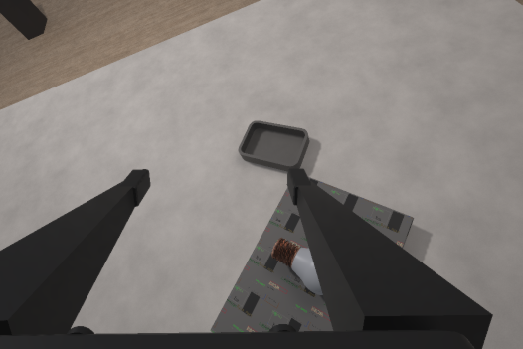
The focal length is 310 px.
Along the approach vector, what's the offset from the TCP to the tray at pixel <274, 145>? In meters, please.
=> That'd be 0.324 m.
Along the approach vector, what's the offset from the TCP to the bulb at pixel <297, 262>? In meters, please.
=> That'd be 0.141 m.
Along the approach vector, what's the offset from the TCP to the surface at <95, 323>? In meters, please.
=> That'd be 0.192 m.
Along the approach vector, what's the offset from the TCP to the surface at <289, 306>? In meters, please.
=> That'd be 0.137 m.
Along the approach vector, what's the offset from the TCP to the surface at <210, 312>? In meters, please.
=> That'd be 0.168 m.
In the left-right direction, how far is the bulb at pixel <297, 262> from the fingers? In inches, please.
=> 2.7 in to the right.
